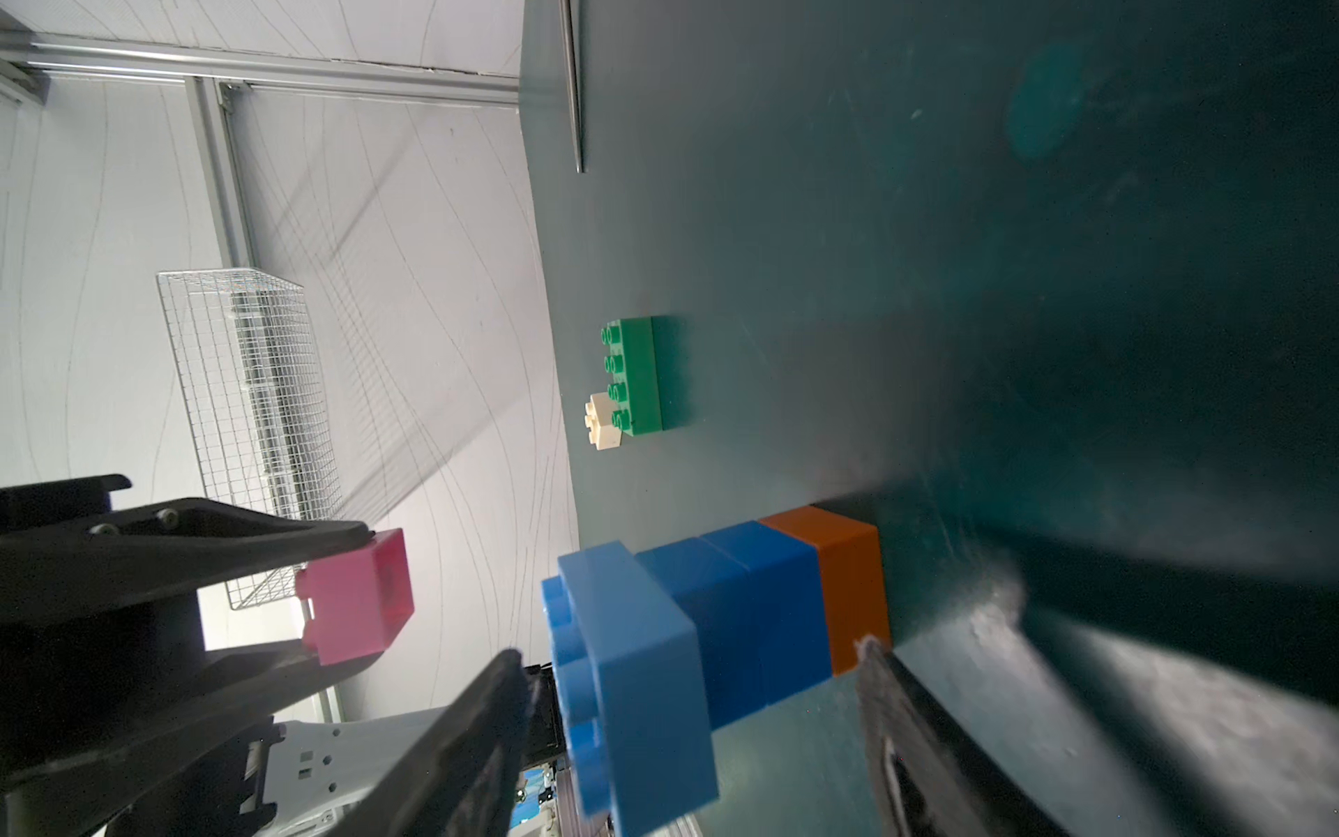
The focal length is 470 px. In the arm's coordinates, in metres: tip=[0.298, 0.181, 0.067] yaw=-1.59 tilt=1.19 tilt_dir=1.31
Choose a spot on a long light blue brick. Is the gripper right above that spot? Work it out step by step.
Long light blue brick: at (645, 694)
Spot straight below the gripper: (746, 658)
Gap right in the image: about 0.010 m (measured in the arm's xy plane; from this camera angle, the point appears left of the landing spot)
Gap up in the image: about 0.008 m (measured in the arm's xy plane; from this camera angle, the point appears below the landing spot)
Image right, in the arm's axes = (cos(yaw), sin(yaw)) = (cos(-1.59), sin(-1.59)) = (-0.019, -1.000)
Image up, in the arm's axes = (-sin(yaw), cos(yaw)) = (1.000, -0.019)
Move = gap right * image right + gap up * image up = 0.010 * (-0.019, -1.000) + 0.008 * (1.000, -0.019) = (0.008, -0.010) m
Target = tip + move = (0.298, 0.181) + (0.008, -0.010) = (0.306, 0.171) m
Length of the move = sqrt(0.008^2 + (-0.010)^2) = 0.013 m
Lined up (within 0.02 m)? 0.013 < 0.02, so yes
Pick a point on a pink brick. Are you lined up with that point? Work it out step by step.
Pink brick: at (353, 599)
Spot straight below the gripper: (746, 658)
Gap right in the image: about -0.107 m
Gap up in the image: about -0.030 m (measured in the arm's xy plane; from this camera angle, the point appears above the landing spot)
Image right, in the arm's axes = (cos(yaw), sin(yaw)) = (cos(-1.59), sin(-1.59)) = (-0.019, -1.000)
Image up, in the arm's axes = (-sin(yaw), cos(yaw)) = (1.000, -0.019)
Move = gap right * image right + gap up * image up = -0.107 * (-0.019, -1.000) + (-0.030) * (1.000, -0.019) = (-0.028, 0.108) m
Target = tip + move = (0.298, 0.181) + (-0.028, 0.108) = (0.270, 0.289) m
Length of the move = sqrt((-0.028)^2 + 0.108^2) = 0.112 m
Lined up (within 0.02 m)? 0.112 >= 0.02, so no
